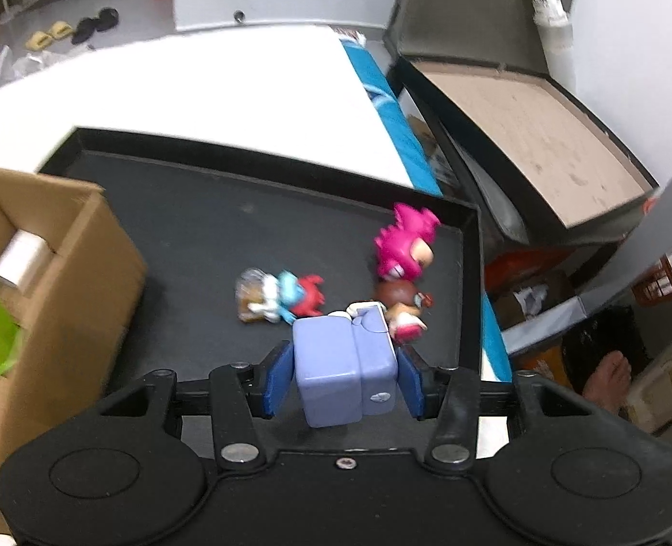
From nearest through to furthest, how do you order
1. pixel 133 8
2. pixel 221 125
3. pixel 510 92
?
pixel 221 125, pixel 510 92, pixel 133 8

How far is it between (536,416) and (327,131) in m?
0.336

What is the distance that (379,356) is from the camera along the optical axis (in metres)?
0.123

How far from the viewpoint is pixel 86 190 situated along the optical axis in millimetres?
161

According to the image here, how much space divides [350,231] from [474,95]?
37.1 centimetres

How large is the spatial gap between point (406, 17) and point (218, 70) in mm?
351

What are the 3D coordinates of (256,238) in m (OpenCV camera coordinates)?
(-0.063, -0.027, 0.279)

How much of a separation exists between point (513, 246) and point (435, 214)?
0.444 ft

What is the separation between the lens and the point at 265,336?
244 millimetres

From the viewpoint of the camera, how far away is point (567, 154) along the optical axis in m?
0.459

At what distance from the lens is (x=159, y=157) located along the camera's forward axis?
0.976 ft

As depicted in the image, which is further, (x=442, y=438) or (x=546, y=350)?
(x=546, y=350)

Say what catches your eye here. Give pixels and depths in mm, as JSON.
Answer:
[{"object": "brown-haired figurine", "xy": [402, 302], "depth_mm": 243}, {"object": "blue-red figurine", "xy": [286, 300], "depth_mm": 235}, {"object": "pink figurine", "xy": [405, 247], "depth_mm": 257}, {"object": "tray", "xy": [182, 215], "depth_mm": 279}, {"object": "lavender block toy", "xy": [343, 369], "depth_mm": 119}]

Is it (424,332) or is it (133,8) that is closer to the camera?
(424,332)

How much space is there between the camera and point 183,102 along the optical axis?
347 mm

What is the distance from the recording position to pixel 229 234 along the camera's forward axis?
0.277 meters

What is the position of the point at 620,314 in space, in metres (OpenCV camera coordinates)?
(0.538, 0.084, 0.520)

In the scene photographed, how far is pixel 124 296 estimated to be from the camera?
0.198 meters
